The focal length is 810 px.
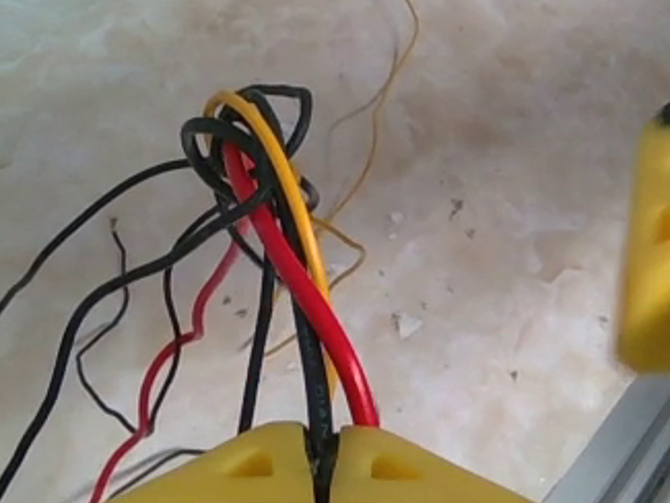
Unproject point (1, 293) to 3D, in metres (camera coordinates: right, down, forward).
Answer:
(-0.132, 0.017, 0.321)

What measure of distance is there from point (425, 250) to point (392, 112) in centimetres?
8.3

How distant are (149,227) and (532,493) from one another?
0.693 feet

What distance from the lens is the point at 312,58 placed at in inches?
17.16

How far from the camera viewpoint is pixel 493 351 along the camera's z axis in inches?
15.96

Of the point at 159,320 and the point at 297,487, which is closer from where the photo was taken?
the point at 297,487

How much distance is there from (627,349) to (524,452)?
0.292 metres

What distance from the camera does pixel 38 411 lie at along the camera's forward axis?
1.012 feet

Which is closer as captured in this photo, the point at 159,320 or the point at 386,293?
the point at 159,320

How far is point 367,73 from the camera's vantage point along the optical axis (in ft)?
1.470

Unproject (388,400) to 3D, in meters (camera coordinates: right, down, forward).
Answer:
(0.024, 0.066, 0.371)

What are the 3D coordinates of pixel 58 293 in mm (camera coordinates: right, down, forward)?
(-112, 17, 330)

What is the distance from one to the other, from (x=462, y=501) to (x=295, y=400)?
282 mm

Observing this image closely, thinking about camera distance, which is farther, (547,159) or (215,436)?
(547,159)

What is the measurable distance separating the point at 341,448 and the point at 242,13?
1.233 feet

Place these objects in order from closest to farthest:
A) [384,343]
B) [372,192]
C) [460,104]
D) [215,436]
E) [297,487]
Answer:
[297,487] < [215,436] < [384,343] < [372,192] < [460,104]

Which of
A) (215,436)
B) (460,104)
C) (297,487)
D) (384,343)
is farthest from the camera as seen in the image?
(460,104)

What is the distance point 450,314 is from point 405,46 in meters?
0.164

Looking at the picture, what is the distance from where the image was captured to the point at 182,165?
373mm

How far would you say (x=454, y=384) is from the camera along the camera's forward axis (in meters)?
0.389

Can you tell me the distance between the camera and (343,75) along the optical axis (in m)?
0.440

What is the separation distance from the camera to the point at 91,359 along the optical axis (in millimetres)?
326

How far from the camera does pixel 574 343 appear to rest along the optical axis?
42.8 cm
